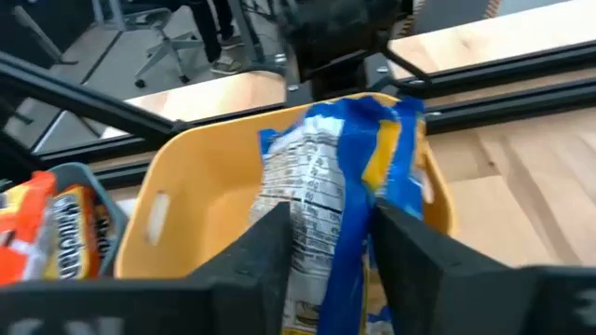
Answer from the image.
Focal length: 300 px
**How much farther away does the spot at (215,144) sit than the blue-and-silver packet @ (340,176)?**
163 millimetres

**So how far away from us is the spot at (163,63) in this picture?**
2259 millimetres

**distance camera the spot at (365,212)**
95 millimetres

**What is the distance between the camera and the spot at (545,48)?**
341 millimetres

